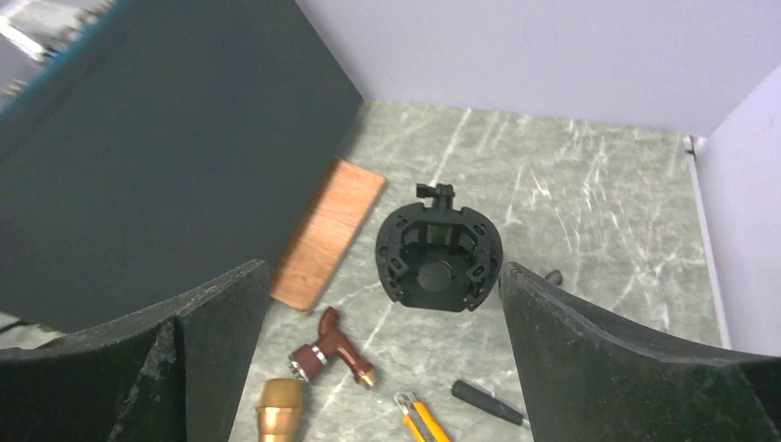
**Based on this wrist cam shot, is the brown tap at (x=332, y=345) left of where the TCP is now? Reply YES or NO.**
YES

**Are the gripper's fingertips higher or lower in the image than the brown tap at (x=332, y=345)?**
higher

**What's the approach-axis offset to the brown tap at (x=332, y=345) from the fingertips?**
106mm

